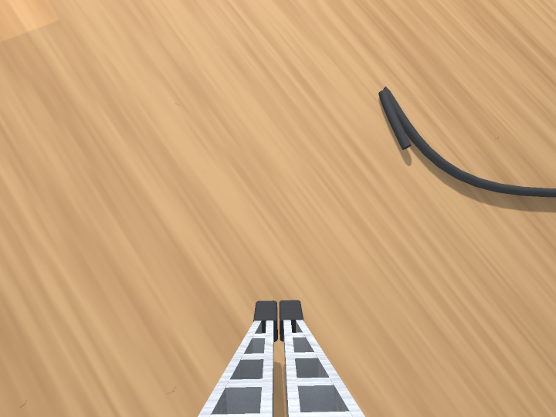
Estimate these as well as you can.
How far to the side of the end effector does pixel (x=511, y=388) lie?
right 121 millimeters
gap between jaw tips and pixel (x=467, y=98)?
190 millimeters
Under 200 millimeters from my fingertips to pixel (x=479, y=288)?
yes
